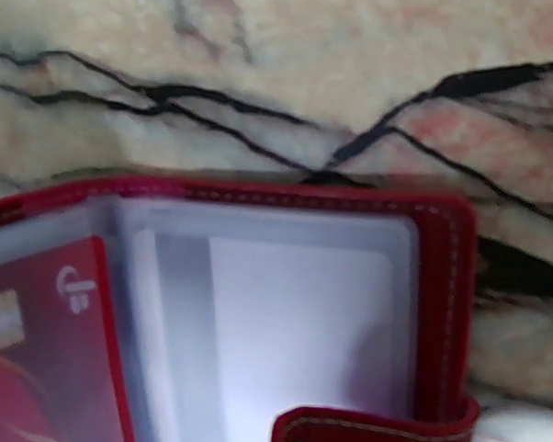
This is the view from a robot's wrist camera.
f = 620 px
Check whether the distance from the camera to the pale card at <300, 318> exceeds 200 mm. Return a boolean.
False
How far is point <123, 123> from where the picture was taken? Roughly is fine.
Approximately 131 mm
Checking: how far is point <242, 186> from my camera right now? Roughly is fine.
Approximately 119 mm
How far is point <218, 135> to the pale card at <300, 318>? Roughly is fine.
Approximately 40 mm
